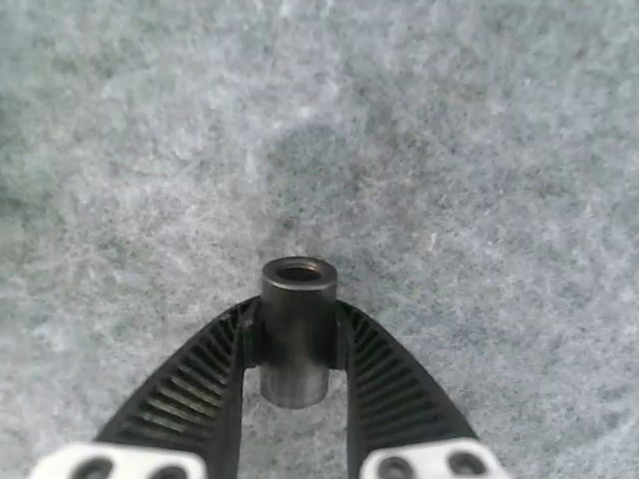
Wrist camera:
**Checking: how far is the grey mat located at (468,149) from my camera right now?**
11.8 cm

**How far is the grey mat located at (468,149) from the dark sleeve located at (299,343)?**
6.7 cm

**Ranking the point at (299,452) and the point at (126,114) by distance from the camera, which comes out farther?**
the point at (299,452)

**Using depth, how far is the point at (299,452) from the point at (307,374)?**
4.5 cm

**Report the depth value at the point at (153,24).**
11.1 cm

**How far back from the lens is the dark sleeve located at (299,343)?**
11.0 cm

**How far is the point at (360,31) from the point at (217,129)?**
4.4 cm

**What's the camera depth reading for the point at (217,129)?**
11.8 cm

